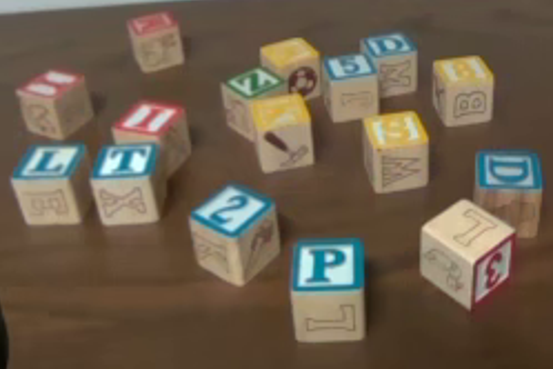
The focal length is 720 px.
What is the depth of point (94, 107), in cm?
47.2
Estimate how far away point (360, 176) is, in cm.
39.8
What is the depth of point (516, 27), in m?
0.550
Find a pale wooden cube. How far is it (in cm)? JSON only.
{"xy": [469, 238], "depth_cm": 30.9}
